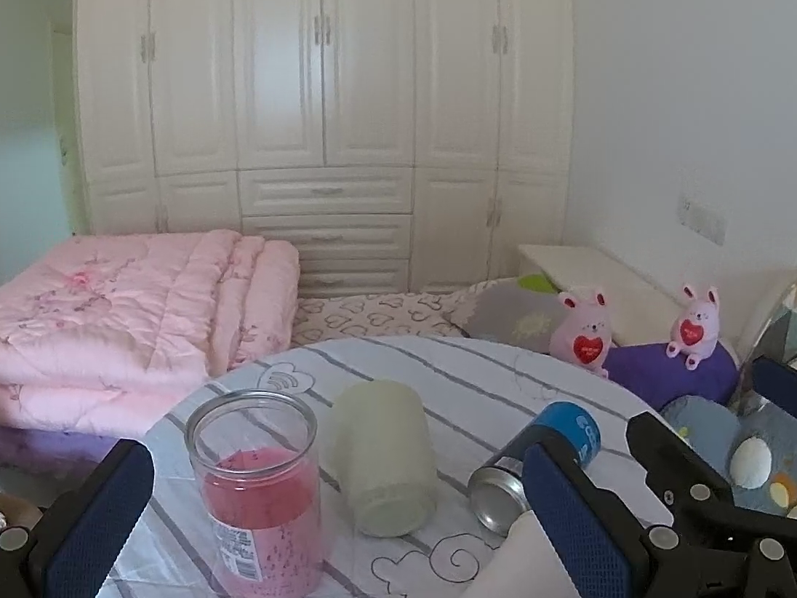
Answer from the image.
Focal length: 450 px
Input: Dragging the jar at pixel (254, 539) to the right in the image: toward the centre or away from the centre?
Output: toward the centre
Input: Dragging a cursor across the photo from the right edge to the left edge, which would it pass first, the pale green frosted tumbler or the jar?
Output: the pale green frosted tumbler
